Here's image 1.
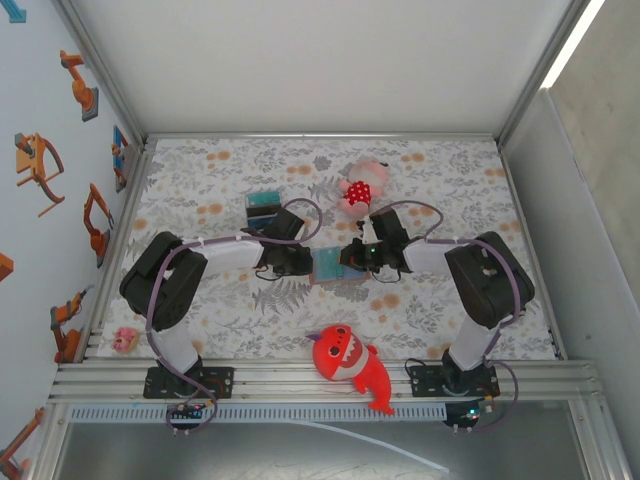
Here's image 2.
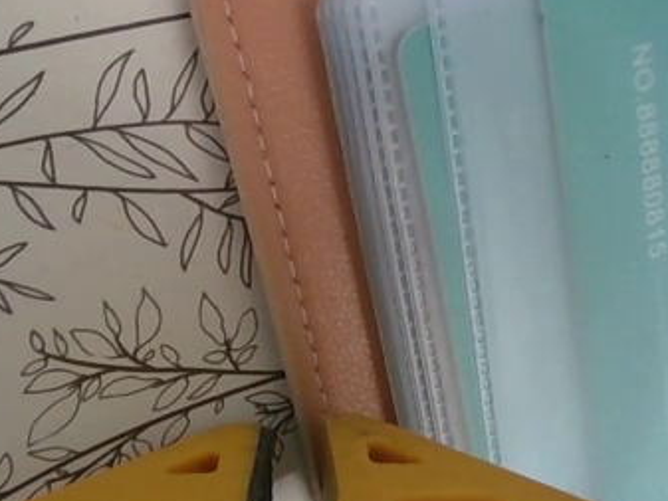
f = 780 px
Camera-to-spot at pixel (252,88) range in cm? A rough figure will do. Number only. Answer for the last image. 8
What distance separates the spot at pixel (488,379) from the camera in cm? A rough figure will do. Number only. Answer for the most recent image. 10
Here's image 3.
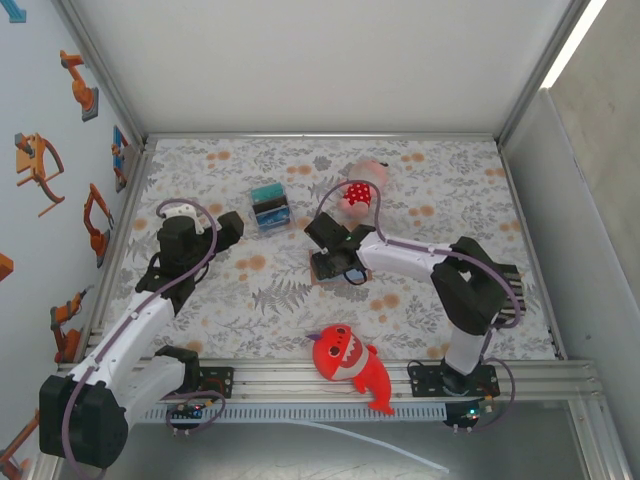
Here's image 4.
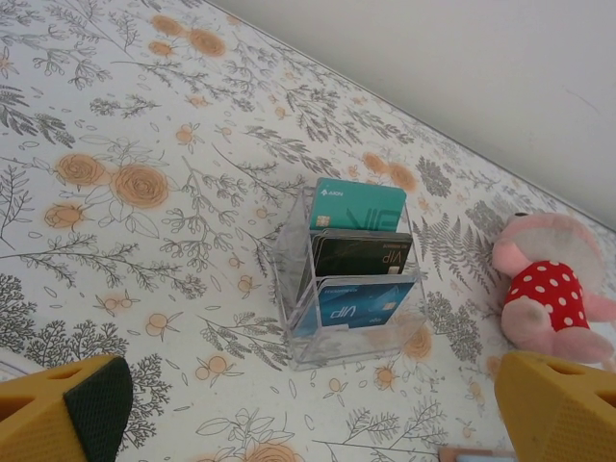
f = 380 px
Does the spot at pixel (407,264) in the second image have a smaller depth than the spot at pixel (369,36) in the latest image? yes
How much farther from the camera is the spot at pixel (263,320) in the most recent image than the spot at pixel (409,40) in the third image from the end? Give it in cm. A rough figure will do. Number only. 20
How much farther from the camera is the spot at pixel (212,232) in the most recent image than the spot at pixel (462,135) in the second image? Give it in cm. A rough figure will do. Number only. 21
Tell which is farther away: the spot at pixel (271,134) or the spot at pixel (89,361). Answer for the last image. spot at pixel (271,134)
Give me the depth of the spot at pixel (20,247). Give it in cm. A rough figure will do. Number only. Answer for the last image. 23
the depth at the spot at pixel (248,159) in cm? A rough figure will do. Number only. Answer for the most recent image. 35
